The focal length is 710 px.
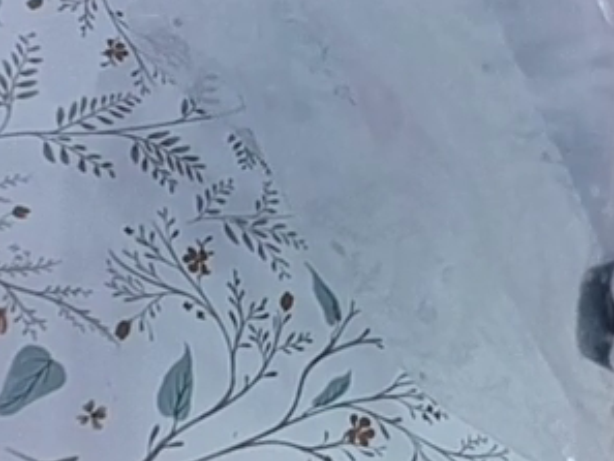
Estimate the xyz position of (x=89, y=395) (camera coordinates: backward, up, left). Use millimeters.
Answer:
(-251, -61, 82)

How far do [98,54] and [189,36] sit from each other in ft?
0.195

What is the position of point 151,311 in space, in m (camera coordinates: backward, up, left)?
(-0.284, -0.033, 0.064)

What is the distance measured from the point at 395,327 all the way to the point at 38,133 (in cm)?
19.7

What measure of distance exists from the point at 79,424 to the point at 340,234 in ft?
0.572

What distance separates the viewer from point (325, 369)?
32.2cm

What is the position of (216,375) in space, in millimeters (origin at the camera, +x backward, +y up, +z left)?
(-288, -60, 38)

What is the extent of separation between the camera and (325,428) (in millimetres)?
305

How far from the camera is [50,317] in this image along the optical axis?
256 mm

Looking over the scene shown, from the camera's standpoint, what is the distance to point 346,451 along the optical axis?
0.305 metres

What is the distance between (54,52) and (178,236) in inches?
4.14

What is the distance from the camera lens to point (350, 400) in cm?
32.2

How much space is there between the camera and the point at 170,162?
1.068 feet

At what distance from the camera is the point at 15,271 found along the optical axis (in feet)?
0.841

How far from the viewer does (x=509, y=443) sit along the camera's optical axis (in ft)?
1.178

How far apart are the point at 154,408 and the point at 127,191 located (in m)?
0.095

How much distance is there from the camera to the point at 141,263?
0.292 m
